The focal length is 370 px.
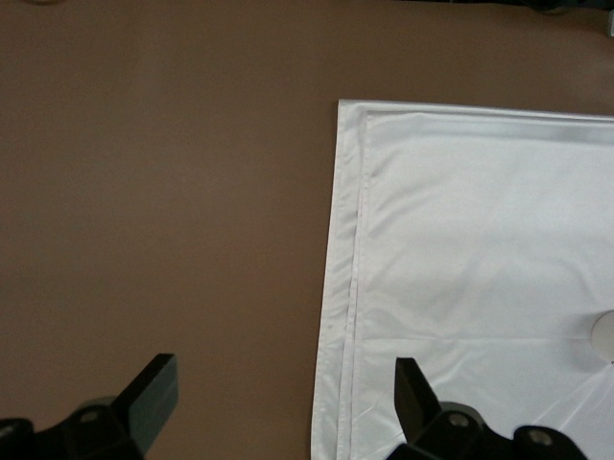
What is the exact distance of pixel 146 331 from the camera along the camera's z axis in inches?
23.32

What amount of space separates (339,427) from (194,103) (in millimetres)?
565

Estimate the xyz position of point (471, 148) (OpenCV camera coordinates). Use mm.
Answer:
(248, -132, 569)

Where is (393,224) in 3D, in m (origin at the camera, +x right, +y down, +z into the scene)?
(0.130, -0.015, 0.578)

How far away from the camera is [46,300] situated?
589 millimetres

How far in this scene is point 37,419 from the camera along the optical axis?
23.65 inches

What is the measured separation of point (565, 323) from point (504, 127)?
327mm

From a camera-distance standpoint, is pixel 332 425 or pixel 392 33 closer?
pixel 392 33

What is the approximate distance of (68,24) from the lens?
56.1 centimetres

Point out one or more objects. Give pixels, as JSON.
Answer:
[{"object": "mug", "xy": [604, 335]}]

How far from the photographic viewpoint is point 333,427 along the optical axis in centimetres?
60.2

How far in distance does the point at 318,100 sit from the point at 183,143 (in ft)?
0.712

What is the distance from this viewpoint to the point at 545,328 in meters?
0.591

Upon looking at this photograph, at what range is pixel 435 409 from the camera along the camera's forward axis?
11.5 cm

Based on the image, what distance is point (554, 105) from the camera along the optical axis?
0.566 metres

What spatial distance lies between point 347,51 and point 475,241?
0.353 metres
